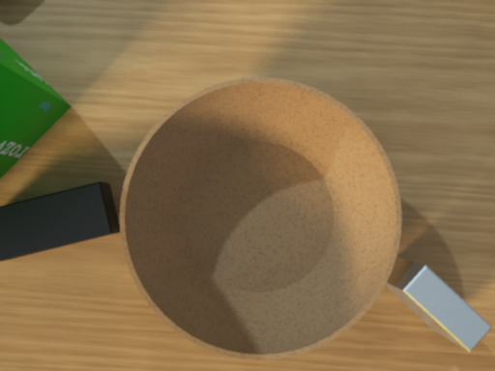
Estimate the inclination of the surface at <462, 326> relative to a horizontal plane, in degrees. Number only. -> 0
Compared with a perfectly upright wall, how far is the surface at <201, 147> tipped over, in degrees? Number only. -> 38
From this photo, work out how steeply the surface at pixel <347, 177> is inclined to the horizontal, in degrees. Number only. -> 54
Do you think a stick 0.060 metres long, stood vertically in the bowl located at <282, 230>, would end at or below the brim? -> no
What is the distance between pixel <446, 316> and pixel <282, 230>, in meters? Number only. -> 0.087
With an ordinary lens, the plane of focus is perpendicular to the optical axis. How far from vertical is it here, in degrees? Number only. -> 87
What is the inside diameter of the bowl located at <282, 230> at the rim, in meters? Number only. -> 0.117
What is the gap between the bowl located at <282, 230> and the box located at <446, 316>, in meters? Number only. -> 0.005
